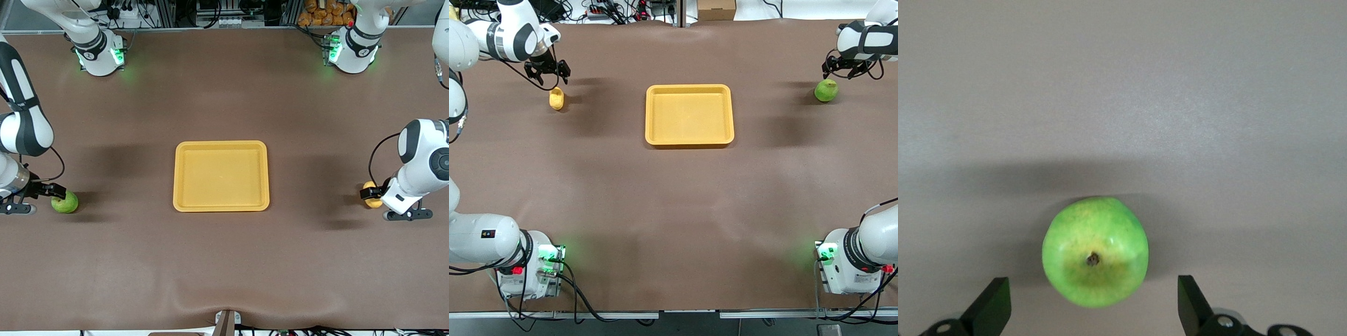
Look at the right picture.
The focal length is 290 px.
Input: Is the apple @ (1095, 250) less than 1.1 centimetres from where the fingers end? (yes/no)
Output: no
